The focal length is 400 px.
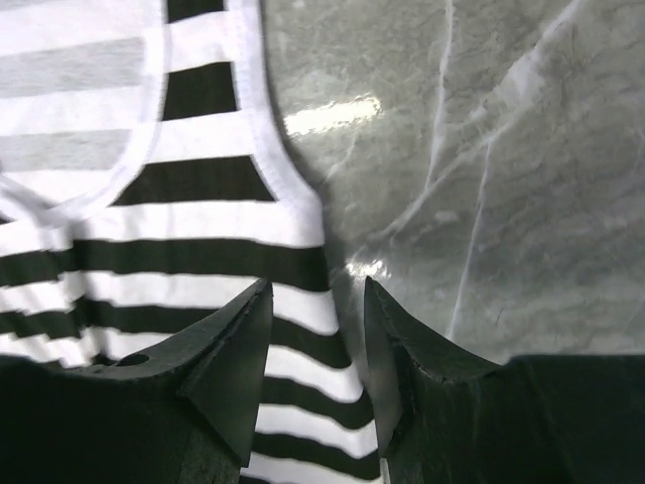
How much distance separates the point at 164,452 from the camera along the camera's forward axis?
0.201 ft

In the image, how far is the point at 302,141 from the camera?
16.6 centimetres

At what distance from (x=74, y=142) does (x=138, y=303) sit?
0.298ft

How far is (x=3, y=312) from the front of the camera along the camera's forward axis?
263mm

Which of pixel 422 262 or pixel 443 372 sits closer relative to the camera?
pixel 443 372

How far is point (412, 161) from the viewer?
155 millimetres

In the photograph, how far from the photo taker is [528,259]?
153mm

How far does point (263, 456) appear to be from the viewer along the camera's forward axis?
0.766 ft

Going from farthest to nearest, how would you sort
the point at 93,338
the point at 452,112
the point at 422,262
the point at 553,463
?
1. the point at 93,338
2. the point at 422,262
3. the point at 452,112
4. the point at 553,463

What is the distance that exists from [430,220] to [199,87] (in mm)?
114

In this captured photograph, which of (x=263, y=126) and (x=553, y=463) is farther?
(x=263, y=126)

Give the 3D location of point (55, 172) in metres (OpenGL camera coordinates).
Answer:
(-0.148, 0.036, -0.211)

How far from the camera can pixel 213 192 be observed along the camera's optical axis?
0.185 meters

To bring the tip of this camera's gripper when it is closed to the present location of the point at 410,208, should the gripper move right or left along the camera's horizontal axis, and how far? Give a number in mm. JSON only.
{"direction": "right", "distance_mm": 38}

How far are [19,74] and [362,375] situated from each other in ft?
0.755

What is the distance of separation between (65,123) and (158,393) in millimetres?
201

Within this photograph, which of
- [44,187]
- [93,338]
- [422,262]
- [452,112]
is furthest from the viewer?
[93,338]

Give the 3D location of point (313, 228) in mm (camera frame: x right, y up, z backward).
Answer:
(-7, 5, -170)

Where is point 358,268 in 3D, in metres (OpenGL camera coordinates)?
(0.012, -0.013, -0.177)

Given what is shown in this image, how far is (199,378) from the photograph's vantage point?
0.070 meters

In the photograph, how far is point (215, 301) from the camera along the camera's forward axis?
20.3 centimetres

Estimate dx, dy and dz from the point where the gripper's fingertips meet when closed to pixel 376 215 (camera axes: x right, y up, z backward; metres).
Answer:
(0.025, 0.029, -0.017)

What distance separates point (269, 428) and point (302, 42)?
198 mm

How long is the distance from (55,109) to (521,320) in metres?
0.243

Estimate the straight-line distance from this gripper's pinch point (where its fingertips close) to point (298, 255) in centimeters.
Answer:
2.7

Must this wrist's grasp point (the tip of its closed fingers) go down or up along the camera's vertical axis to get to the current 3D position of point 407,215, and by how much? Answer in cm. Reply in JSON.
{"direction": "up", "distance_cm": 2.9}
